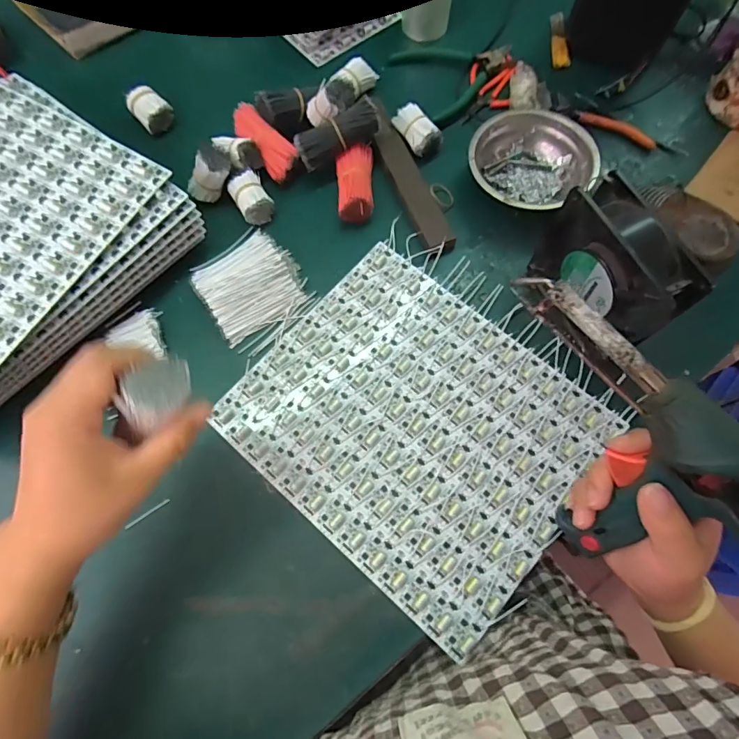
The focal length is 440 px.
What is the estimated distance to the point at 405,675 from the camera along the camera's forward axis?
14.05 inches

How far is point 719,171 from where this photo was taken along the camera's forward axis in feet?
1.639

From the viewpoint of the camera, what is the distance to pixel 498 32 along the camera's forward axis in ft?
1.900

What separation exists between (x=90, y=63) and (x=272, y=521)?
0.619 m

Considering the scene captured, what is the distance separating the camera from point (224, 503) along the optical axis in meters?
0.377

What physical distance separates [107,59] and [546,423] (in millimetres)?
691

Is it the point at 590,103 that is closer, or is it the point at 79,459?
the point at 79,459

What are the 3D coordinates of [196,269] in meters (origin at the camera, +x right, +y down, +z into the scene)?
(-0.175, -0.101, 0.448)

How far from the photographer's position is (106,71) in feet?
1.851

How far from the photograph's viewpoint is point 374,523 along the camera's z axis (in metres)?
0.366

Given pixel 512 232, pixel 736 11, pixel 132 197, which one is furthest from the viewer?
pixel 736 11

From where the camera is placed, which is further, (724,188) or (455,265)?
(724,188)

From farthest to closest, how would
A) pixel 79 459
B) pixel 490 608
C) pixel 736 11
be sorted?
pixel 736 11 → pixel 490 608 → pixel 79 459

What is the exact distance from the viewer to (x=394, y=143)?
48.2 cm

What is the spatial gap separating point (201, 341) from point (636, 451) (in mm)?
368

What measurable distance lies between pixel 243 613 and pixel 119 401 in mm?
209

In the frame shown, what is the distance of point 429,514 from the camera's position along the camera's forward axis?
1.206 ft

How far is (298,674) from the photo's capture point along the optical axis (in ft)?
1.101

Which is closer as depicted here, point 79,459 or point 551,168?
point 79,459

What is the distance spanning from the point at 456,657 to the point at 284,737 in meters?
0.137

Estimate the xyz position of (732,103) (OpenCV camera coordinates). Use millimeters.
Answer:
(415, -304, 505)

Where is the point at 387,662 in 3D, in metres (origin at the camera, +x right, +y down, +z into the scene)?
(0.014, 0.225, 0.339)

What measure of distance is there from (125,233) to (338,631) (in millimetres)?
377
